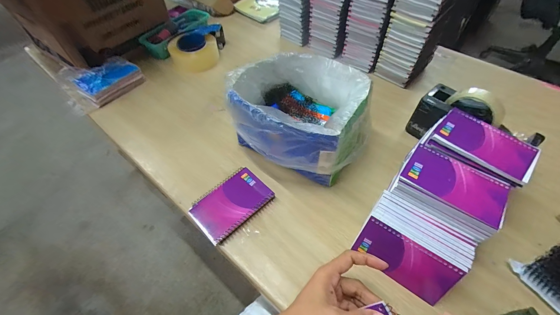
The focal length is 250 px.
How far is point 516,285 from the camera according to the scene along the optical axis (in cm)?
37.9

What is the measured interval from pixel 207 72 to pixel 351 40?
0.421 metres

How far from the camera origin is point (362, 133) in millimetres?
477

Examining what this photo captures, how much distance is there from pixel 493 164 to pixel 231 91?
0.422 meters

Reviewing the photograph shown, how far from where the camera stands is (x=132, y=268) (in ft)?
4.290

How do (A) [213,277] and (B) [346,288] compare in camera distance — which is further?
(A) [213,277]

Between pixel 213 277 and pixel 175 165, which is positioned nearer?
pixel 175 165

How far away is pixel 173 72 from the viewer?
714 millimetres

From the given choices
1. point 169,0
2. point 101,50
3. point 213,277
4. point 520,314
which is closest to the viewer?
point 520,314

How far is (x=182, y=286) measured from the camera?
4.069 feet

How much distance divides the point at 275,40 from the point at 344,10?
28.2cm

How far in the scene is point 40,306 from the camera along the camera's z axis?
130.0 centimetres

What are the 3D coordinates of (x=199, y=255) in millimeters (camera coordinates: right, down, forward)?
(-414, 502, 1308)

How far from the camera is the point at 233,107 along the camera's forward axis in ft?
1.422

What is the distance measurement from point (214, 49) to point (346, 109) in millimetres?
526

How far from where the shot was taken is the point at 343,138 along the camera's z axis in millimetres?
384

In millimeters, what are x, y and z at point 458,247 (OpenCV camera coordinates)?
(240, 121, 342)

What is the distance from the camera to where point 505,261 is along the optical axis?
0.393 metres

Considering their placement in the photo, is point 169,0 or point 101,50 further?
point 169,0

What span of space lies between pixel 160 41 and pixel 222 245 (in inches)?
26.12

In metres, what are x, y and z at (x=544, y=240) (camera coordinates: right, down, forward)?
(0.433, 0.136, 0.416)

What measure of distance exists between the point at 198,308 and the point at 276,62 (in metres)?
1.173

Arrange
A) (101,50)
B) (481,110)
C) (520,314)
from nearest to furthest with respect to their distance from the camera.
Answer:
1. (520,314)
2. (481,110)
3. (101,50)
